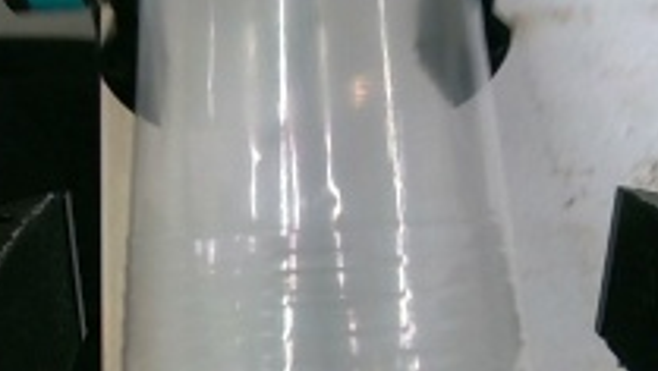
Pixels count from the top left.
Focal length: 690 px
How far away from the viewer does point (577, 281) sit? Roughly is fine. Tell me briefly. 23 cm or so.
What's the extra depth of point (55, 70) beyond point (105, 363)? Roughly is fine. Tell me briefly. Point (55, 70) sits 22 cm further back.
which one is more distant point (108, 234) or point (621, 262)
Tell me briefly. That would be point (108, 234).
